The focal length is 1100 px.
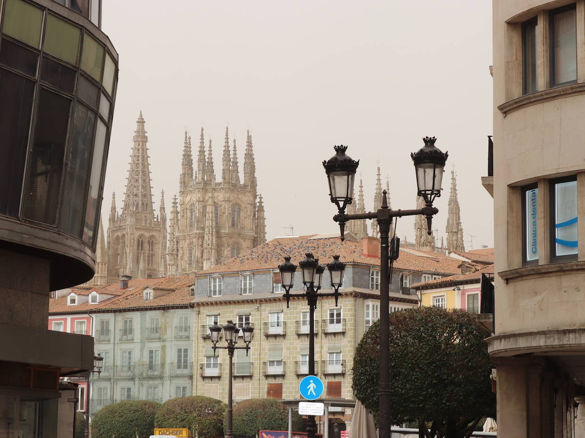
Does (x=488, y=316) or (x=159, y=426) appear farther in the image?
(x=159, y=426)

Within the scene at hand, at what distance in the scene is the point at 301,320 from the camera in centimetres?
7526

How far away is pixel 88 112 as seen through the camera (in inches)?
700

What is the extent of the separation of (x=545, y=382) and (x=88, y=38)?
10.1 metres

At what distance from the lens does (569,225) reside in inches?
682

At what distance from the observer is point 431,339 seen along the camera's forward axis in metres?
31.2

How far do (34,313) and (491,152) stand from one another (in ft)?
31.6

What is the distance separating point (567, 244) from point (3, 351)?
8.75 metres

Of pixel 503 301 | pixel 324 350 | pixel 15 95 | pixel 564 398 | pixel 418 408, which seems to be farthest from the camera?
pixel 324 350

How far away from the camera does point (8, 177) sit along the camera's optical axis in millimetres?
15868

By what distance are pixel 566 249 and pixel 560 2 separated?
13.2 feet

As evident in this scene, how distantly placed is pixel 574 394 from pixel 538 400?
21.0 ft

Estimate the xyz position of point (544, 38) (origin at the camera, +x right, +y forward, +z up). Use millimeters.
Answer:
(4150, 18157, 2972)

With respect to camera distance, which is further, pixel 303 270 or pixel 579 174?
pixel 303 270

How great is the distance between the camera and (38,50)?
16.3 meters

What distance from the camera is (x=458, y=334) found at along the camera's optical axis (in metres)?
31.0

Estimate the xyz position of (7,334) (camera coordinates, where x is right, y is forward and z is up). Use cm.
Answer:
(-409, 1584, -166)

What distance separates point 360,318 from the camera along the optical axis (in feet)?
238

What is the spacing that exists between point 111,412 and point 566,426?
56537 mm

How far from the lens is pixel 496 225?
18.9m

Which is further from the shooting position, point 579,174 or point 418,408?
point 418,408

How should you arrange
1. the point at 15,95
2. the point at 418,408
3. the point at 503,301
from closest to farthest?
1. the point at 15,95
2. the point at 503,301
3. the point at 418,408

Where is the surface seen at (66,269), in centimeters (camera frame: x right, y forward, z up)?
(-397, 1936, -90)
